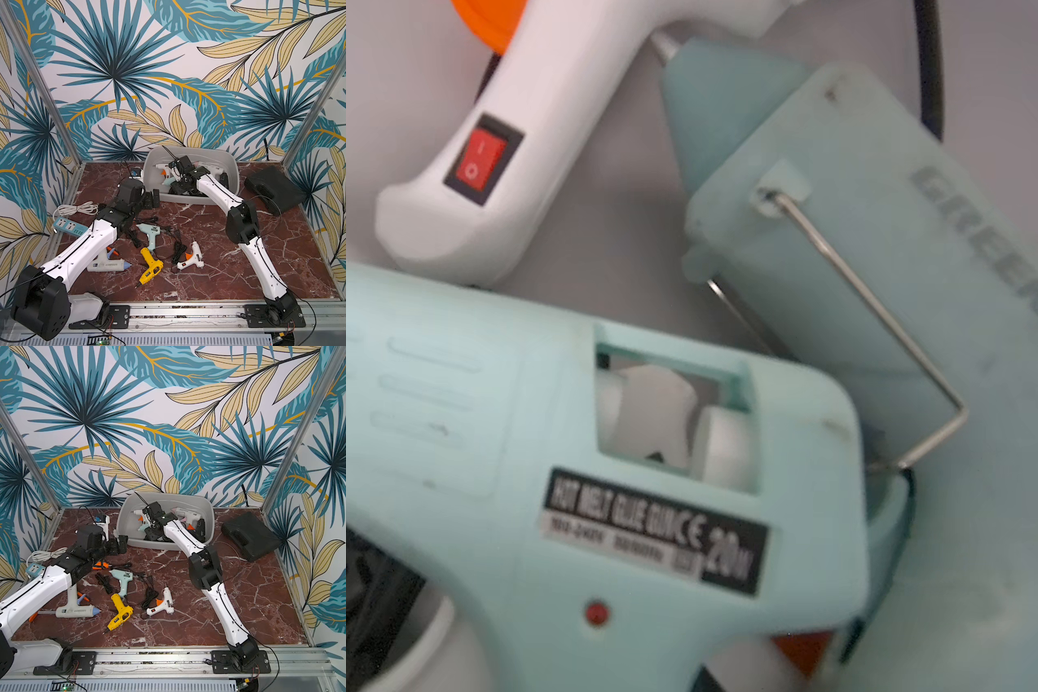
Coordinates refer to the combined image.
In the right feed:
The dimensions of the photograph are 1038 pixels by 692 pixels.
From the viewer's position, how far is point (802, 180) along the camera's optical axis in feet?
0.35

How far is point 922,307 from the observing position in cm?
11.1

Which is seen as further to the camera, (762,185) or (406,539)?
(762,185)

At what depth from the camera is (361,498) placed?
66 mm

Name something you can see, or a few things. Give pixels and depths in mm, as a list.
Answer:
- mint glue gun (507, 442): 68 mm

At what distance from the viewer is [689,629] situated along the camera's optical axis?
70mm

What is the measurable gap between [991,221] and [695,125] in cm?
5.3

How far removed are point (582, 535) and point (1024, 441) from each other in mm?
80

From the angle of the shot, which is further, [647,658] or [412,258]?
[412,258]

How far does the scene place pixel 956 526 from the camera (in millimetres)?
113

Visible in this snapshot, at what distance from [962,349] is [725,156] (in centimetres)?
5.1

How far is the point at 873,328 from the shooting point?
0.11 m

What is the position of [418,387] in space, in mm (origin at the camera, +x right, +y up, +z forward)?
(-36, -5, 67)

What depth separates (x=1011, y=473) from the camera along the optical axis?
112 mm

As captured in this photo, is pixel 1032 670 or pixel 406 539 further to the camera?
pixel 1032 670

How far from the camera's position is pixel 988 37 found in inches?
7.16

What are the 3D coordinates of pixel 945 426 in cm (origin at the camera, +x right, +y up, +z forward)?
(4.0, -1.3, 11.3)

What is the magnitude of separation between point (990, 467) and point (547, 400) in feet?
0.26
